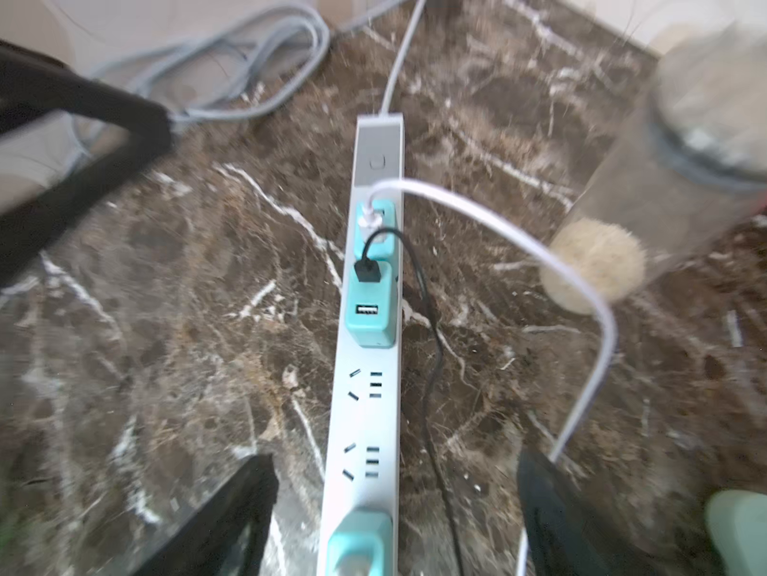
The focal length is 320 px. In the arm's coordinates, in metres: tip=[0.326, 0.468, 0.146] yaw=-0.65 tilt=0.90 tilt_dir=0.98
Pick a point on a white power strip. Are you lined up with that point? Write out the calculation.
White power strip: pixel (365, 398)
Spot straight below the gripper: (412, 455)
Offset right in the picture ≈ -0.029 m
Offset up in the picture ≈ 0.031 m
Picture right, in the arm's axes = (cos(yaw), sin(yaw)) = (cos(-0.65), sin(-0.65)) = (0.796, -0.605)
Picture up, in the arm's axes = (-sin(yaw), cos(yaw)) = (0.605, 0.796)
Move = offset right · picture right + offset up · picture up = -0.029 · (0.796, -0.605) + 0.031 · (0.605, 0.796) = (-0.004, 0.042) m
Target = tip + move = (0.326, 0.468) + (-0.004, 0.042) = (0.322, 0.510) m
Distance to move = √((-0.004)² + 0.042²) = 0.042 m
Lined up (within 0.02 m)? 0.042 ≥ 0.02, so no
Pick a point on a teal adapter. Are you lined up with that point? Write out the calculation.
Teal adapter: pixel (369, 308)
Spot straight below the gripper: (412, 455)
Offset right in the picture ≈ -0.020 m
Offset up in the picture ≈ 0.070 m
Picture right, in the arm's axes = (cos(yaw), sin(yaw)) = (cos(-0.65), sin(-0.65)) = (0.796, -0.605)
Picture up, in the arm's axes = (-sin(yaw), cos(yaw)) = (0.605, 0.796)
Move = offset right · picture right + offset up · picture up = -0.020 · (0.796, -0.605) + 0.070 · (0.605, 0.796) = (0.026, 0.068) m
Target = tip + move = (0.326, 0.468) + (0.026, 0.068) = (0.352, 0.536) m
Distance to move = √(0.026² + 0.068²) = 0.073 m
Lined up (within 0.02 m)? 0.073 ≥ 0.02, so no
